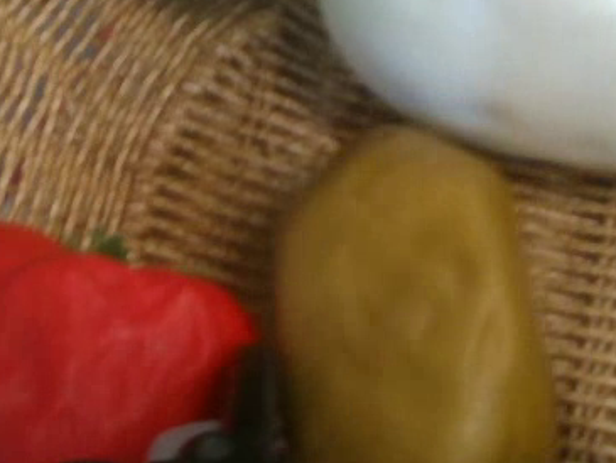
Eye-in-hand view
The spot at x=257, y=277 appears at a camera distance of 0.250 metres.
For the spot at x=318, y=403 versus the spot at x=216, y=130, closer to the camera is the spot at x=318, y=403.
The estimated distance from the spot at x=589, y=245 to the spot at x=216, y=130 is 0.097 metres.
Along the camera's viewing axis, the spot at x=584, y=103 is 0.220 metres out.
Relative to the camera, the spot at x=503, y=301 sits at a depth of 0.193 metres.
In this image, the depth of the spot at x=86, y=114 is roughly 0.258 metres.
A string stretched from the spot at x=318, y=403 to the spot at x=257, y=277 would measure 0.062 metres.
